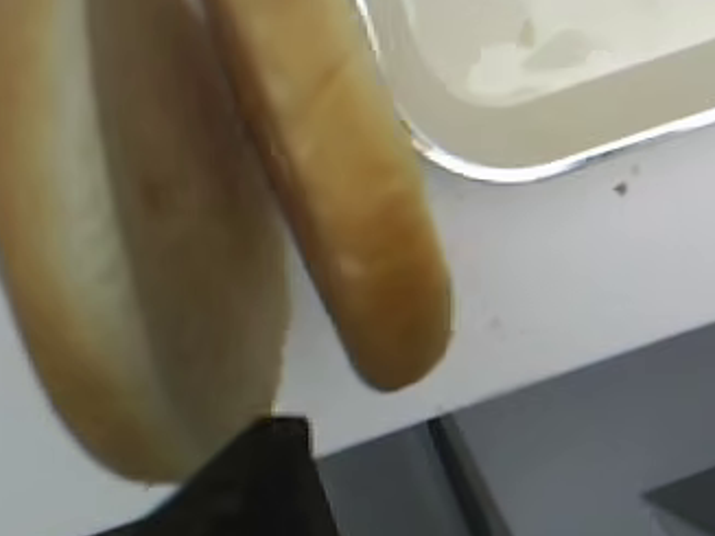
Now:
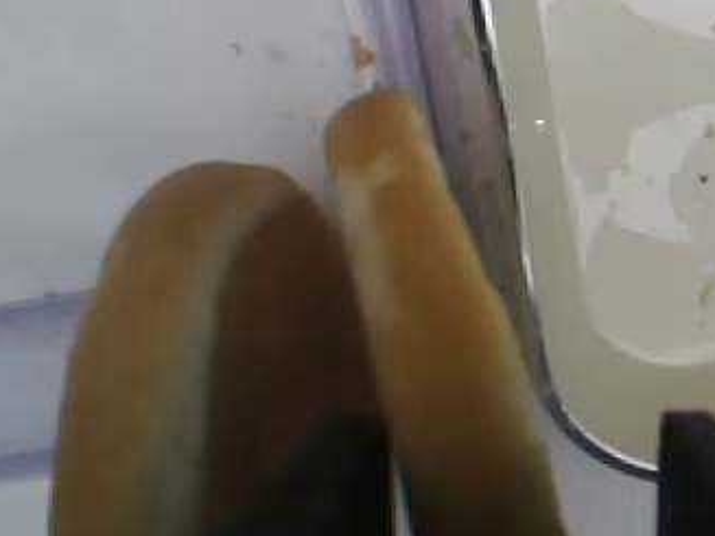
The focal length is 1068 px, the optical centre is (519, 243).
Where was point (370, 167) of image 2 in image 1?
out of view
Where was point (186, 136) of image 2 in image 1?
out of view
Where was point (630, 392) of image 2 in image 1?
[474, 124]
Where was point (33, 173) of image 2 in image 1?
out of view
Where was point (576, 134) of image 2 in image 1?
out of view
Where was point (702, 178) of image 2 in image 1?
out of view
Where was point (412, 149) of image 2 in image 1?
out of view
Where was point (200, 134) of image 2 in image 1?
out of view
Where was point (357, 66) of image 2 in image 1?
out of view
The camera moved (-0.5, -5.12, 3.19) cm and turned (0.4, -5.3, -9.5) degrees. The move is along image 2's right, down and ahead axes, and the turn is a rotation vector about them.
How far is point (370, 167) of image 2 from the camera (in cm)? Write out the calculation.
Match in image 1: out of view, so can't triangulate
Depth by eye ≈ 12.4 cm
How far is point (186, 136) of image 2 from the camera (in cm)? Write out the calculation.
Match in image 1: out of view, so can't triangulate
Depth by eye ≈ 18.8 cm
